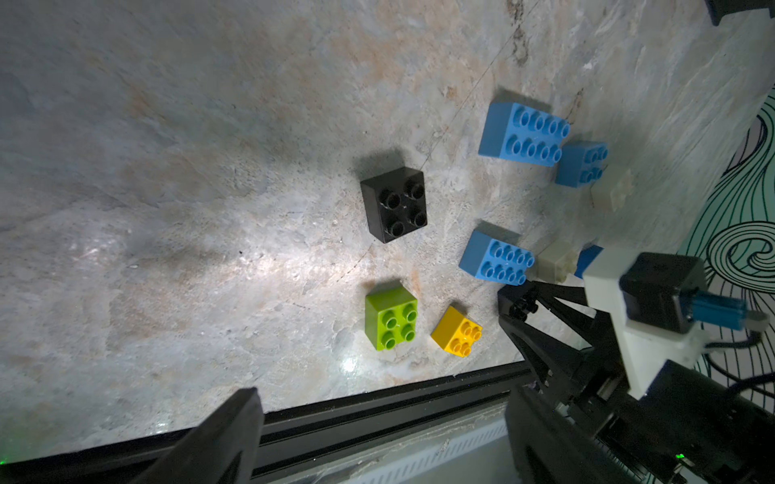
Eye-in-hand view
If you convert top-origin pixel y to y-up coordinates using y' = height - y, which has the larger y', the long blue brick at (496, 261) or the lego at (523, 135)?
a. the lego
b. the long blue brick
a
In image terms, which way, right or left, should the gripper shift to go from the lego at (523, 135) over to the lime green brick at (391, 306)?
a. right
b. left
b
Viewed upside down, would the lego at (523, 135) look lower in the photo than the lime green brick at (391, 306)?
a. no
b. yes
b
Which direction, right or left, would the lego at (523, 135) need to go to end up on the other side of the lime green brick at (391, 306) as seen by the camera?
a. right
b. left
b
